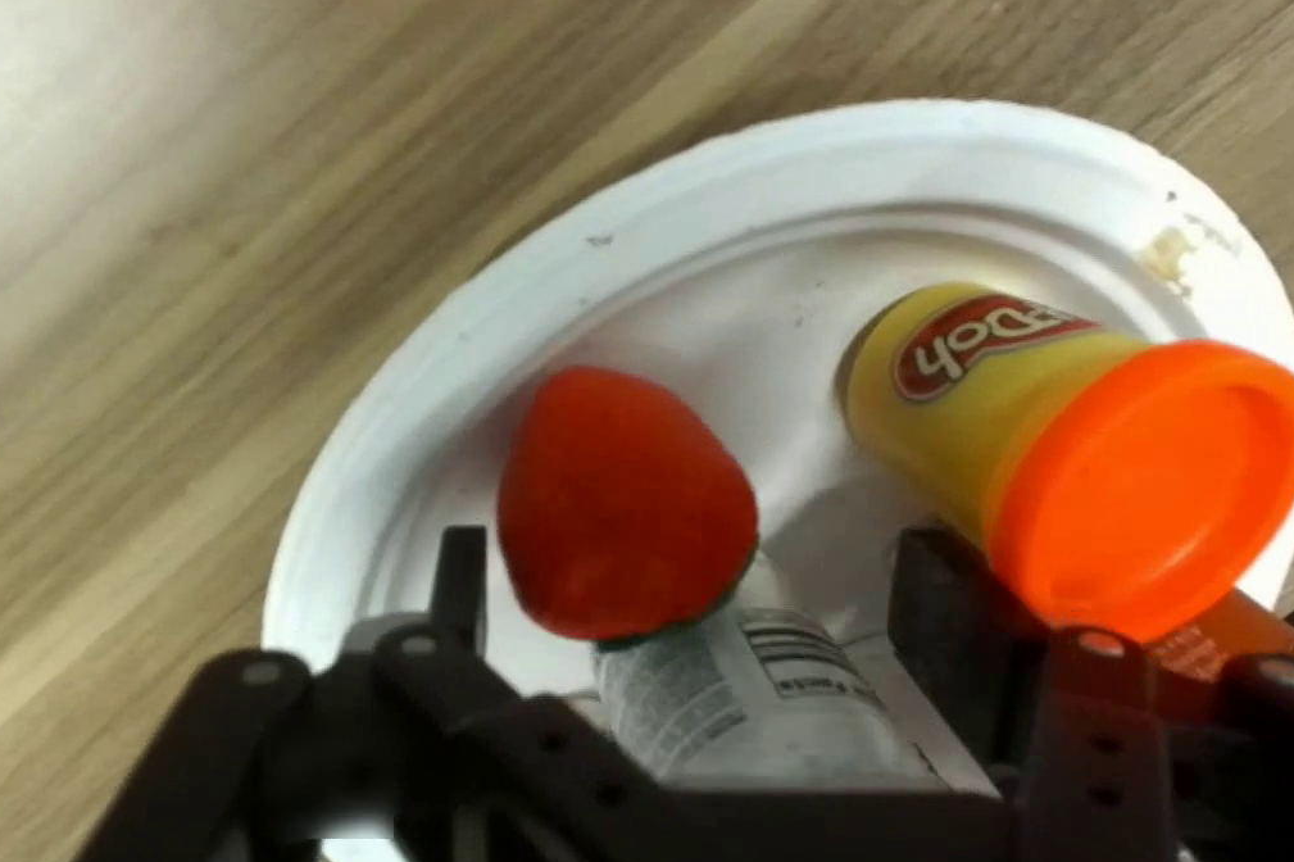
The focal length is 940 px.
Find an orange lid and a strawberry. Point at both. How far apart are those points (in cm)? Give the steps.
Orange lid: pixel (1147, 499), depth ≈ 14.0 cm
Strawberry: pixel (627, 503), depth ≈ 14.2 cm
Difference in the image plane ≈ 7.7 cm
Depth difference = 14.2 − 14.0 = 0.2 cm
Straight-line distance = √(difference in the image plane² + depth difference²) = √(7.7² + 0.2²) = 7.7 cm
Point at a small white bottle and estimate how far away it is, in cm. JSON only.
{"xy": [685, 689], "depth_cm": 14.4}
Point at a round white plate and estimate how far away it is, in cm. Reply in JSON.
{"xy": [707, 281], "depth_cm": 16.6}
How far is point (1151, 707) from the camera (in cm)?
10.7
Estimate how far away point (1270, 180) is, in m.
0.180
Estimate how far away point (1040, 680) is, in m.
0.111
